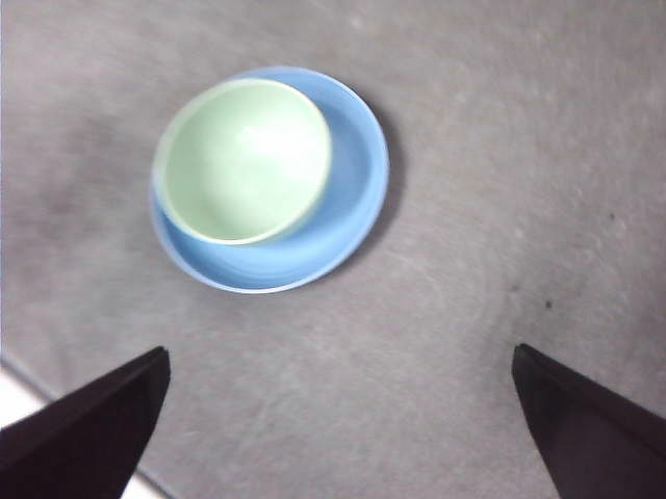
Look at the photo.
Input: Which is at a greater distance from the camera, the plate at [349, 198] or the spot at pixel [629, 352]?
Output: The plate at [349, 198], it's more distant.
Input: Say whether the spot at pixel [168, 220] is located less than 60 cm from the camera that shot this.
Output: yes
Input: Find out if the spot at pixel [216, 197] is farther than 21 cm from the camera
Output: yes
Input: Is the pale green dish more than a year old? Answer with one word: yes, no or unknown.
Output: unknown
Input: depth from camera for the bowl at [246, 162]
Answer in cm.
Output: The depth is 40.3 cm.
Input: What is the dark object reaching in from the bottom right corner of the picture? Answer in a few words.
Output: a gripper finger
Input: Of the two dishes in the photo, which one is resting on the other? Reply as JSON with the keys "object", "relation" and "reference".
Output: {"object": "pale green cup or bowl", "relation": "on", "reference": "blue plate"}
